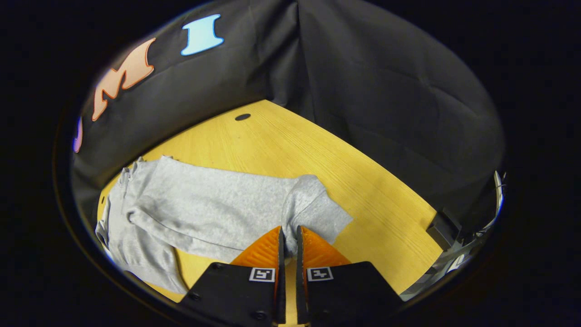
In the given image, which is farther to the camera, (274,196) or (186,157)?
(186,157)

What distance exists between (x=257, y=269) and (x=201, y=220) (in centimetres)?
15.1

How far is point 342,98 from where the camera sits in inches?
21.58

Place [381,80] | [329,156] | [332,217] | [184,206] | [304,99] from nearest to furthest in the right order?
[332,217] → [184,206] → [329,156] → [381,80] → [304,99]

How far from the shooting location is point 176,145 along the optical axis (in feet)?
1.170

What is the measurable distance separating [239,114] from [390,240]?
54.0 centimetres

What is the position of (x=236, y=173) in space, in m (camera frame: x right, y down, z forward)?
(-0.093, 0.011, 0.237)

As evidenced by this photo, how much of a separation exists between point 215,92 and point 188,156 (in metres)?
0.315

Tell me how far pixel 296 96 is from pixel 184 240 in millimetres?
753

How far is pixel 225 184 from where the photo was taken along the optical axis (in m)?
0.221

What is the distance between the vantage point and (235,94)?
480 millimetres

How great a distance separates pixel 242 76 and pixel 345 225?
62.4 cm

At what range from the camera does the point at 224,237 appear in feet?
0.483

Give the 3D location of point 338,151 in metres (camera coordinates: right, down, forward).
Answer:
(0.091, -0.034, 0.263)

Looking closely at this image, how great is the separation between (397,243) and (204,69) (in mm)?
718

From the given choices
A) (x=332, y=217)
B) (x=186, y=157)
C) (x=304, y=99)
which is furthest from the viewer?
(x=304, y=99)

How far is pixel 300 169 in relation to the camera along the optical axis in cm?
23.8

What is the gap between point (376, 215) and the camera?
16.0cm

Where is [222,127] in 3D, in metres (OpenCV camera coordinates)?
(-0.205, -0.137, 0.390)

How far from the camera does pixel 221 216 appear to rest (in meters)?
0.172

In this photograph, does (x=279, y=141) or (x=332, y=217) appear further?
(x=279, y=141)

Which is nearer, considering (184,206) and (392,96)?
(184,206)

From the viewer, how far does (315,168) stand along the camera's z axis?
237 millimetres
